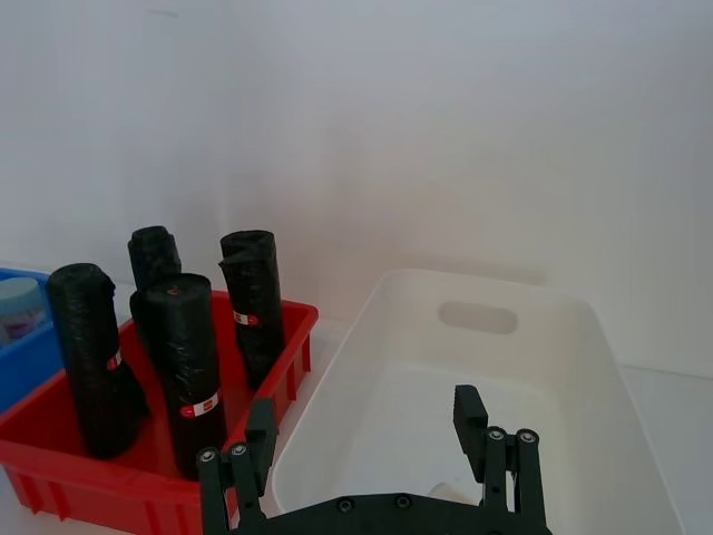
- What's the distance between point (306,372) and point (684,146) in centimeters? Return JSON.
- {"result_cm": 42.6}
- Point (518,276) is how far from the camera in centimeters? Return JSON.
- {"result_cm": 49.0}
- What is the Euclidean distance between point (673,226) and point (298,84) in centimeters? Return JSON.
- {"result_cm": 40.7}
